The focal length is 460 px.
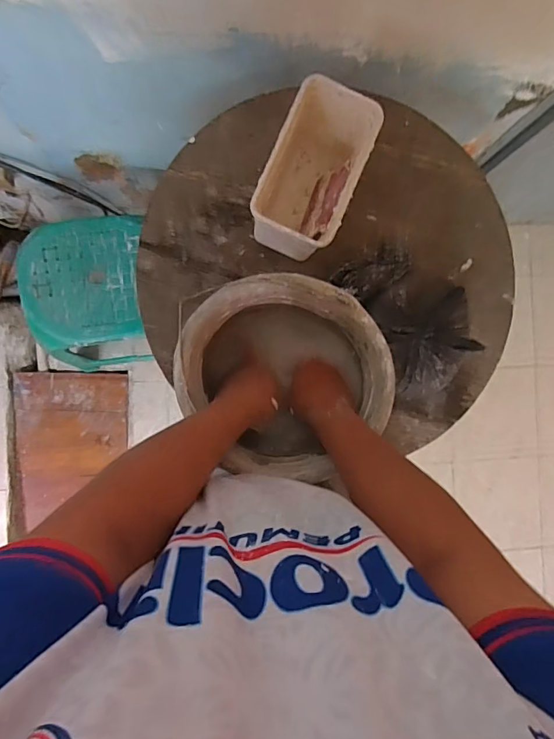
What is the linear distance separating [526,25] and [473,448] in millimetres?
1207

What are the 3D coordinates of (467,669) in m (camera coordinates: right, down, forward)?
(0.087, 0.138, 0.214)

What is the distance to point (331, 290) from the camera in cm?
55.0

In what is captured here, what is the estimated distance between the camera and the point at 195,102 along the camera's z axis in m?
0.82

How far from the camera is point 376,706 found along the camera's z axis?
0.649 ft

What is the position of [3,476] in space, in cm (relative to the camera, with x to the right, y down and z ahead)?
(-78.6, 30.7, 133.2)

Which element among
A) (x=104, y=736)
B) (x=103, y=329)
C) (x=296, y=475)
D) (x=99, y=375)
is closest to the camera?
(x=104, y=736)

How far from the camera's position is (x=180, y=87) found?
791mm

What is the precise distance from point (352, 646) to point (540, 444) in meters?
1.58

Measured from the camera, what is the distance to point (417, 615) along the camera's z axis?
0.26m

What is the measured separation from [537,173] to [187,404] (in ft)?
4.98

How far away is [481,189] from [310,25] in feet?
1.18

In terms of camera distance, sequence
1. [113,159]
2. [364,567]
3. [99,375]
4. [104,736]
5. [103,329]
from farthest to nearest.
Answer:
1. [99,375]
2. [113,159]
3. [103,329]
4. [364,567]
5. [104,736]

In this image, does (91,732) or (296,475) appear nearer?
(91,732)

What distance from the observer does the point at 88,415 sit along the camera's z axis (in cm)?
137.1

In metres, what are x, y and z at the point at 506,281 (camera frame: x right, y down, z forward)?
(0.370, -0.142, 0.748)

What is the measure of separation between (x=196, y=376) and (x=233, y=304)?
0.10 m

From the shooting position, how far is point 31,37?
669 millimetres

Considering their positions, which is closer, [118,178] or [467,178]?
[467,178]

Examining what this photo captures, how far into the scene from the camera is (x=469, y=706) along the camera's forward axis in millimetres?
197

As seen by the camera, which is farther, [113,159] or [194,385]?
[113,159]

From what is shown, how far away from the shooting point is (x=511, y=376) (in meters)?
1.56

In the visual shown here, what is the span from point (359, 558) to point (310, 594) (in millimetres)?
62
